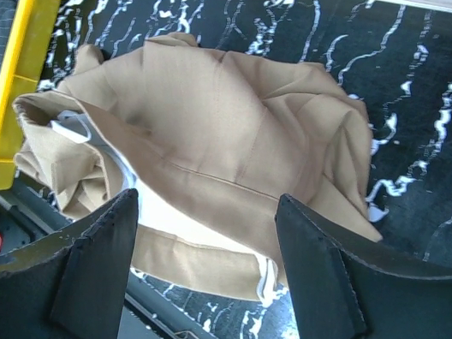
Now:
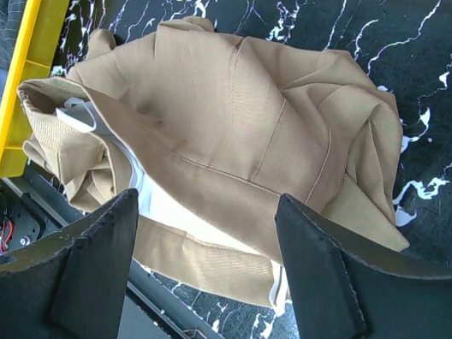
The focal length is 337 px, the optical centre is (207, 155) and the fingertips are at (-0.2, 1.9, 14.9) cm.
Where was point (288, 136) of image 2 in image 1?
[270, 142]
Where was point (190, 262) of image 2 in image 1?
[181, 264]
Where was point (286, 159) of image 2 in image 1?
[269, 163]
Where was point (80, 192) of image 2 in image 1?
[72, 201]
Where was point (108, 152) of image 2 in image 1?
[102, 161]
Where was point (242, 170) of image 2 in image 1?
[229, 174]
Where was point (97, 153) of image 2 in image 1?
[89, 163]
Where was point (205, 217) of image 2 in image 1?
[196, 218]
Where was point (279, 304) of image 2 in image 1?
[266, 297]
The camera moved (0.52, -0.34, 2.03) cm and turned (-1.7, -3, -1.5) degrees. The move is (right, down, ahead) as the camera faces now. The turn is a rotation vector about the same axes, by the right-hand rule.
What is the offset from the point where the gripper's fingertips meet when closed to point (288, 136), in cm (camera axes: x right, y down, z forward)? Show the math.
Same point in image 1: (270, 142)
Lens distortion: small
Corrected for the turn = (270, 142) rotated by (1.7, 3, 1.5) degrees = (289, 134)
Shift in y = 134 - 136 = -2 px, too small to triangulate
Depth by eye ≈ 23.8 cm
Right of the camera = (x - centre x) × depth / focal length = (288 - 207) × 23.8 / 337 = 5.7 cm
Down from the camera = (y - centre y) × depth / focal length = (136 - 155) × 23.8 / 337 = -1.3 cm
From the fingertips = (right, down, depth) - fingertips = (5.7, -1.3, 23.8) - (-0.2, 1.9, 14.9) = (5.9, -3.2, 8.9) cm
Is that point where the fingertips would close? no
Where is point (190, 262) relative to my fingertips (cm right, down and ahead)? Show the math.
Same point in image 1: (181, 264)
Lens distortion: small
Corrected for the turn = (181, 264) rotated by (1.7, 3, 1.5) degrees = (196, 252)
Shift in y = 252 - 262 = -10 px
Pixels from centre = 252 - 155 = 97 px
Depth = (focal length × move down - pixels from centre × move ahead) / shift = (337 × (-0.34) - 97 × 2.03) / (-10) = (-114.58 - 196.91) / (-10) = -311.49 / (-10) = 31.1 cm
Right of the camera = (x - centre x) × depth / focal length = (190 - 207) × 31.1 / 337 = -1.6 cm
Down from the camera = (y - centre y) × depth / focal length = (262 - 155) × 31.1 / 337 = 9.9 cm
From the fingertips = (right, down, depth) - fingertips = (-1.6, 9.9, 31.1) - (-0.2, 1.9, 14.9) = (-1.4, 8.0, 16.2) cm
Is that point where the fingertips would close? no
